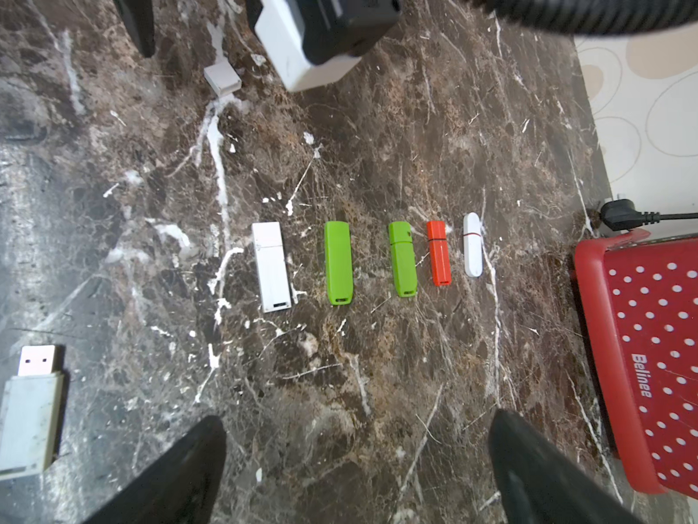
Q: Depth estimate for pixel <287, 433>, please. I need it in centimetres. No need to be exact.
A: Around 19 centimetres.
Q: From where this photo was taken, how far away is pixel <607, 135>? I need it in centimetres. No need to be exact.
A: Around 47 centimetres.
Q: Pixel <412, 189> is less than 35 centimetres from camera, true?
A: Yes.
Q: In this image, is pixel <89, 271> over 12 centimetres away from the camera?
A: Yes.
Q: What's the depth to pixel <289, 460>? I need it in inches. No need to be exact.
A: Around 8 inches.
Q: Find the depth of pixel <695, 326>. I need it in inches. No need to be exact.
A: Around 10 inches.
